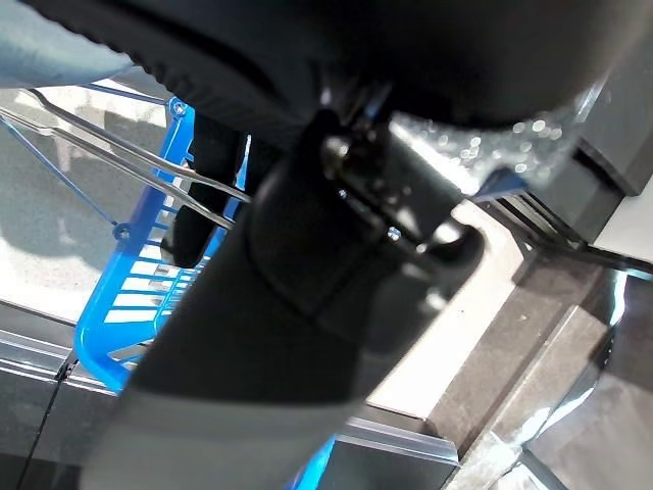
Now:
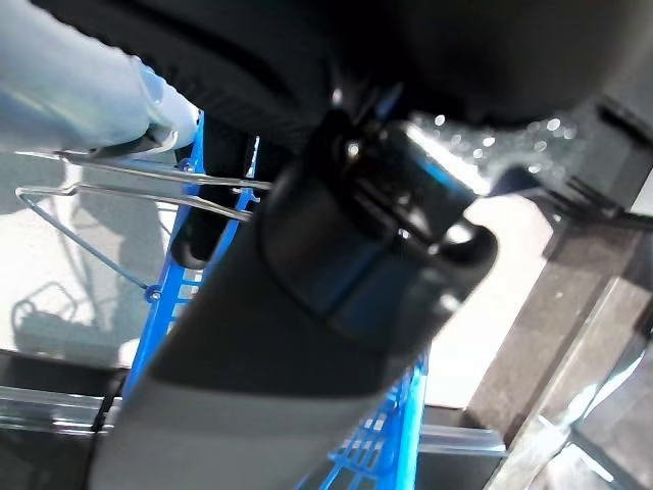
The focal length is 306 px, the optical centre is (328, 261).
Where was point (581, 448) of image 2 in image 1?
[529, 469]
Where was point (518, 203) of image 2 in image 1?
[494, 229]
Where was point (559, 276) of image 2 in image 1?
[525, 300]
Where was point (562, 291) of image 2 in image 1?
[526, 314]
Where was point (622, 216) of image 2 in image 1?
[586, 250]
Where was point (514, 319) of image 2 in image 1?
[480, 337]
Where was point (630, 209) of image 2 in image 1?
[593, 244]
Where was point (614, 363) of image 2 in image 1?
[568, 389]
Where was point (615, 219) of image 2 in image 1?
[579, 252]
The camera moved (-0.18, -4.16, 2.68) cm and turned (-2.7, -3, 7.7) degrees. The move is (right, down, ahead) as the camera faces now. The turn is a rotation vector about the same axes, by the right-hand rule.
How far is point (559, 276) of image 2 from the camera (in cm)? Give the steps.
In image 1: (525, 300)
Lens distortion: small
With the camera's turn undone = (525, 300) rotated by (2.7, 3, -7.7) degrees = (550, 258)
Disparity in y = 258 − 276 = -18 px
Pixels from centre = 258 − 261 = -3 px
Depth = (focal length × move down − pixels from centre × move ahead) / disparity = (306 × (-4.16) − (-3) × 2.68) / (-18) = (-1272.96 − (-8.04)) / (-18) = -1264.92 / (-18) = 70.3 cm
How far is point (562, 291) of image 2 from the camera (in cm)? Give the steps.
In image 1: (526, 314)
Lens distortion: small
With the camera's turn undone = (526, 314) rotated by (2.7, 3, -7.7) degrees = (553, 272)
Disparity in y = 272 − 291 = -19 px
Pixels from centre = 272 − 261 = 11 px
Depth = (focal length × move down − pixels from centre × move ahead) / disparity = (306 × (-4.16) − 11 × 2.68) / (-19) = (-1272.96 − 29.48) / (-19) = -1302.44 / (-19) = 68.5 cm
